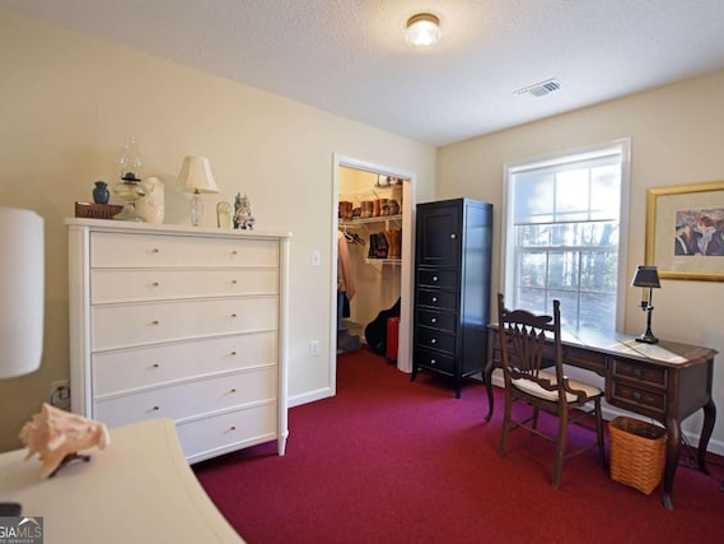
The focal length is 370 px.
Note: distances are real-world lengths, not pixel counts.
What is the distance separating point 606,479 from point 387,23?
280cm

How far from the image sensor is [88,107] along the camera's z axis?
83.3 inches

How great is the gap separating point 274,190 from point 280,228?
0.30 meters

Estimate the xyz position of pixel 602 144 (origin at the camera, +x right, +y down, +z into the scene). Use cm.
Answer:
(187, -99, 282)

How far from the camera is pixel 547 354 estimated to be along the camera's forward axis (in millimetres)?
2416

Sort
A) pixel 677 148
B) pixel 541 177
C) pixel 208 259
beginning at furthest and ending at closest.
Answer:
pixel 541 177 > pixel 677 148 > pixel 208 259

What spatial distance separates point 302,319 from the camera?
3067 millimetres

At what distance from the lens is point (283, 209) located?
2905mm

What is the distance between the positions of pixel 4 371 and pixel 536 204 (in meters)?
3.57

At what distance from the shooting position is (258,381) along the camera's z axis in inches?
87.3

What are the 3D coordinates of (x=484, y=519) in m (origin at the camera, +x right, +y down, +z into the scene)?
(0.59, 1.19, 1.76)

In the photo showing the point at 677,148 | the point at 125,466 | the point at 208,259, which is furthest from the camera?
the point at 677,148

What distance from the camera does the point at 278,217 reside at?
2.88 m

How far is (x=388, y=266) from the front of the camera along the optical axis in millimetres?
4861

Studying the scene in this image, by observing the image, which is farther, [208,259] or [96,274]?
[208,259]

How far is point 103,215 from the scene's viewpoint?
1.88 m

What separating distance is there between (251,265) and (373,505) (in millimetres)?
1434

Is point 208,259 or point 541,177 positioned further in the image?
point 541,177

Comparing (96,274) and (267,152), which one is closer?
(96,274)

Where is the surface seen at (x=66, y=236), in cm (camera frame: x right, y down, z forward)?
(-165, -20, 208)

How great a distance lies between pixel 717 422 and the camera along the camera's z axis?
2.35 metres

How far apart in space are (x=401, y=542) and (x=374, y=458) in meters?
0.67

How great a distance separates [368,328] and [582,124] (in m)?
3.11
